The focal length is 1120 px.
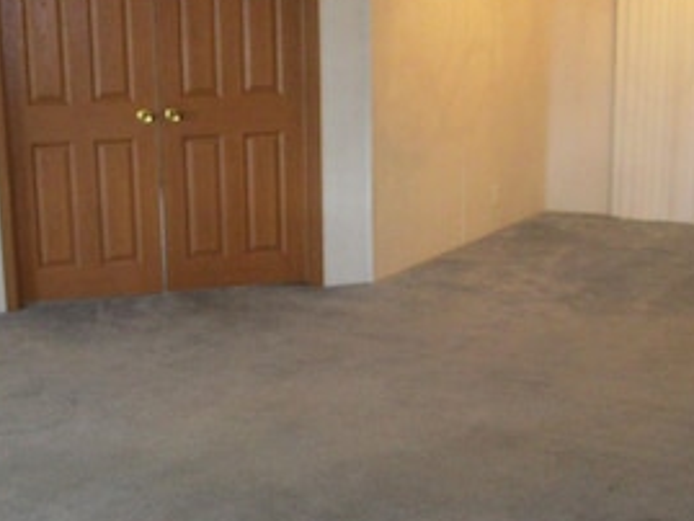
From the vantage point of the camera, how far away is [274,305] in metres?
5.35

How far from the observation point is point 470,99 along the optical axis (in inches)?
262

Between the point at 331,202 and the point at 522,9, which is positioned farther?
the point at 522,9

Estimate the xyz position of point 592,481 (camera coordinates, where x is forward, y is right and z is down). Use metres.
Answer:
(3.44, 0.73, 0.66)

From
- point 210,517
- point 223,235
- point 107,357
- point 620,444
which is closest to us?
point 210,517

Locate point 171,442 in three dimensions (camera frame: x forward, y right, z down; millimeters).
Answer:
(3667, -583, 602)

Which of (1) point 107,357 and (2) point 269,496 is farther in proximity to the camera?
(1) point 107,357

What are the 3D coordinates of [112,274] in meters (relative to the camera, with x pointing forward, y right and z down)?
(5.45, -1.16, 0.07)

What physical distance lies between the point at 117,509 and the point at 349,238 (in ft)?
9.05

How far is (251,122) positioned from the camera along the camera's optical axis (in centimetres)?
552

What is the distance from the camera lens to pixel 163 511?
3160mm

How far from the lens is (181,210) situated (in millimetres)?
5515

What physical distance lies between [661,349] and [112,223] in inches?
102

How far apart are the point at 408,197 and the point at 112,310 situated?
1.77 meters

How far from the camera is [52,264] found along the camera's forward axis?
210 inches

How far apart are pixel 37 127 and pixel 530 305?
2.50 m

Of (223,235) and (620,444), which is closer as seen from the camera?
(620,444)

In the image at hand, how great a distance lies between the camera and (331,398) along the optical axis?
412cm

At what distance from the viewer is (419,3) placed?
5.90 m

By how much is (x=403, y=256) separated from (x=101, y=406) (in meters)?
2.48

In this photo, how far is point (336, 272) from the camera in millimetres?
5730

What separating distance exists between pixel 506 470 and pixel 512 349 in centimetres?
129

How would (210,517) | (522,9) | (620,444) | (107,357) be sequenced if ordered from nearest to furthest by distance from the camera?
(210,517)
(620,444)
(107,357)
(522,9)
